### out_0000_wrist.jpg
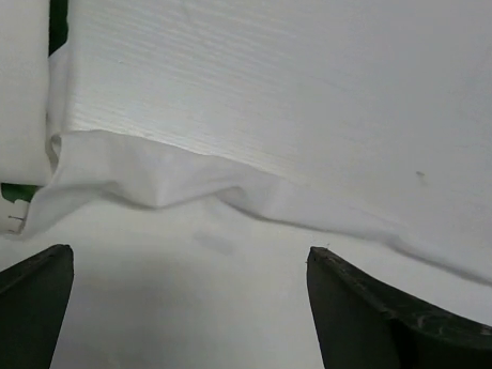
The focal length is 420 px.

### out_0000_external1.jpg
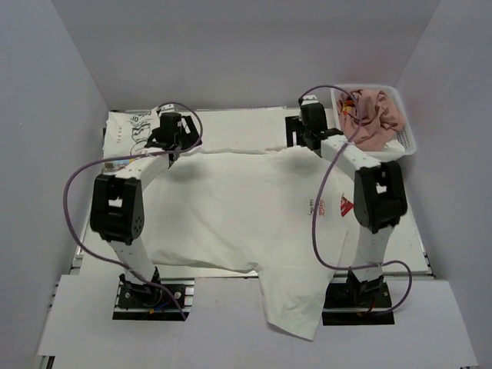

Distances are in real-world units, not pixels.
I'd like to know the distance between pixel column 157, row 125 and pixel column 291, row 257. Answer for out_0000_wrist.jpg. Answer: Estimated: 11.9 cm.
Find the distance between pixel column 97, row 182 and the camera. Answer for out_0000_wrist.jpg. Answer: It's 23.0 cm away.
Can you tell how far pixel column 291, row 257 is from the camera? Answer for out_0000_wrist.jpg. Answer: 27.4 cm or so.
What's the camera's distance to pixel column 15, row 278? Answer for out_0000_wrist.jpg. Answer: Looks like 10.2 cm.
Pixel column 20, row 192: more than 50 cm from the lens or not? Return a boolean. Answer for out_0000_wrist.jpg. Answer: false
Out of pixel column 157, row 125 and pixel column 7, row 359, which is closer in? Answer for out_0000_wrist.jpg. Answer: Pixel column 7, row 359 sits closer.
